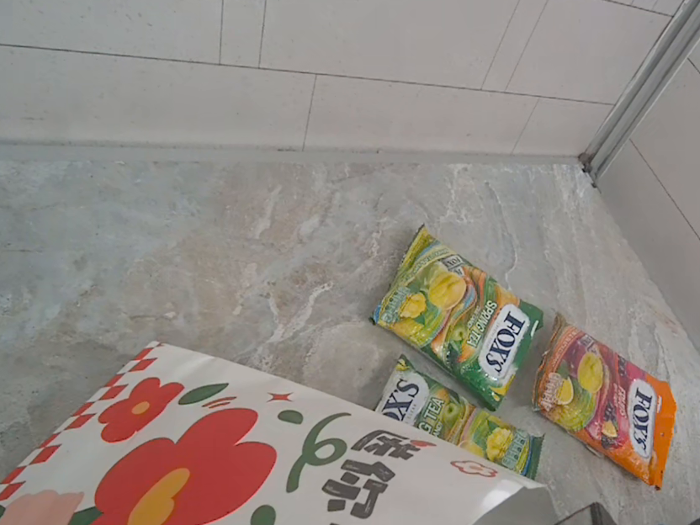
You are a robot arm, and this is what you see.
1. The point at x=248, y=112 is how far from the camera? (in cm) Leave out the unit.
64.9
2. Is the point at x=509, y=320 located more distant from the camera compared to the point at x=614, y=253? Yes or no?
no
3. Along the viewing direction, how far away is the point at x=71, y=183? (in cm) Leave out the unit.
55.8
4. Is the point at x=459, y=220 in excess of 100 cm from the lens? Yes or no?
no
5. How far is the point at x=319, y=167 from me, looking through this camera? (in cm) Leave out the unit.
65.7
